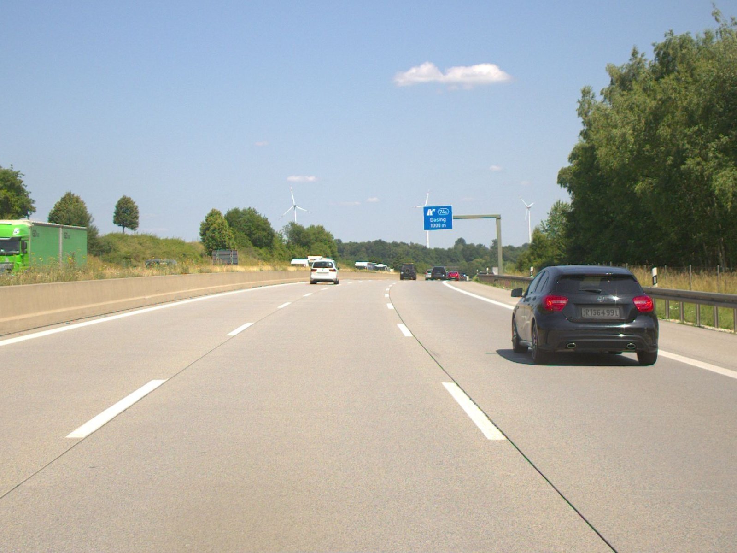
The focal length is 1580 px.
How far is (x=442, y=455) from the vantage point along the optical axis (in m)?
12.3

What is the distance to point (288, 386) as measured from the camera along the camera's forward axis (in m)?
18.5

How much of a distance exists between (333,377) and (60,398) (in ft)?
13.9

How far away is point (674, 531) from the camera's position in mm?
8993

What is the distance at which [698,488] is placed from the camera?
420 inches

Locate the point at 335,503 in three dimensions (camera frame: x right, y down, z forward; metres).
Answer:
(-0.21, 1.40, 9.77)

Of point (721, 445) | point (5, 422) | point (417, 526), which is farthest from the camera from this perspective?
point (5, 422)

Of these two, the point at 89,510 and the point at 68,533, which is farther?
the point at 89,510

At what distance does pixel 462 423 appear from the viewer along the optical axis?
14432 millimetres

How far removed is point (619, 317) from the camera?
21006mm

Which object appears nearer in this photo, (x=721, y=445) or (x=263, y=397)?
(x=721, y=445)

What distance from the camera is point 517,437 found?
44.6 ft

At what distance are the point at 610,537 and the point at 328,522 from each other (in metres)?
1.59

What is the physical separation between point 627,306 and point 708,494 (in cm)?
1076

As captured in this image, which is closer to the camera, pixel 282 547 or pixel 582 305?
pixel 282 547

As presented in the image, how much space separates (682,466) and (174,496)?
13.1ft

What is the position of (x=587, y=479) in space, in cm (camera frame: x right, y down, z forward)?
(152, 139, 1099)

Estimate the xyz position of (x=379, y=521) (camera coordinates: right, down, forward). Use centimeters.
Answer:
(6, 140, 904)

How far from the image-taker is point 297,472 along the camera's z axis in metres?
11.2

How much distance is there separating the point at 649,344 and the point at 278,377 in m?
5.05

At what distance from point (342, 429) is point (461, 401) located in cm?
312

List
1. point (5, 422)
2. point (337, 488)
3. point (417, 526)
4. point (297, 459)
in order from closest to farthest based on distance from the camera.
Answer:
1. point (417, 526)
2. point (337, 488)
3. point (297, 459)
4. point (5, 422)

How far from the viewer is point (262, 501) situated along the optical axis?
9.82 meters
